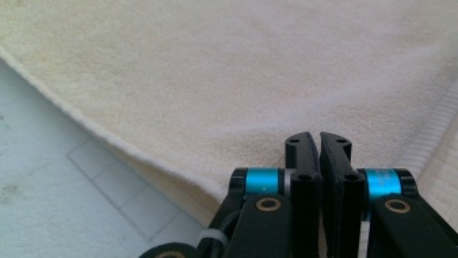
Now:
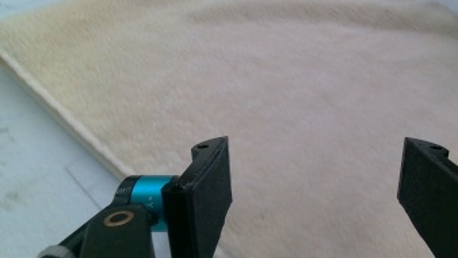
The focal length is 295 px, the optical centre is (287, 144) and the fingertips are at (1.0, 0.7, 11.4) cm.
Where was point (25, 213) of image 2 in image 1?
[25, 208]
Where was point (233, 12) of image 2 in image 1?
out of view
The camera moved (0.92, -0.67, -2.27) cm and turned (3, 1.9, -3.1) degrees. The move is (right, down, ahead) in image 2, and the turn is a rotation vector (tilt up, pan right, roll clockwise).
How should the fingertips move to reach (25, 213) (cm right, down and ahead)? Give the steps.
In image 1: (25, 208)
Lens distortion: small
With the camera's turn undone = (25, 208) rotated by (-3, -1.9, 3.1) degrees = (0, 211)
Parallax in x = 0 − 25 = -25 px
Pixels from centre = 0 − 287 = -287 px
Depth = (focal length × move right − pixels from centre × move ahead) / parallax = (295 × 0.92 − (-287) × (-2.27)) / (-25) = (271.4 − 651.49) / (-25) = -380.09 / (-25) = 15.2 cm
Right of the camera ≈ -13.7 cm
Down from the camera ≈ 3.6 cm
Offset = (right, down, depth) − fingertips = (-13.7, 3.6, 15.2) − (1.0, 0.7, 11.4) = (-14.7, 2.9, 3.8) cm
Would the fingertips close on that exact spot? no
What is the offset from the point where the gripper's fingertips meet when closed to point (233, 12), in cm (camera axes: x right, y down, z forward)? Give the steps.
In image 1: out of view, so can't triangulate
Depth ≈ 29.6 cm
Right of the camera = (x − centre x) × depth / focal length = (233 − 287) × 29.6 / 295 = -5.4 cm
Down from the camera = (y − centre y) × depth / focal length = (12 − 144) × 29.6 / 295 = -13.2 cm
Offset = (right, down, depth) − fingertips = (-5.4, -13.2, 29.6) − (1.0, 0.7, 11.4) = (-6.4, -13.9, 18.2) cm
Would the fingertips close on that exact spot? no
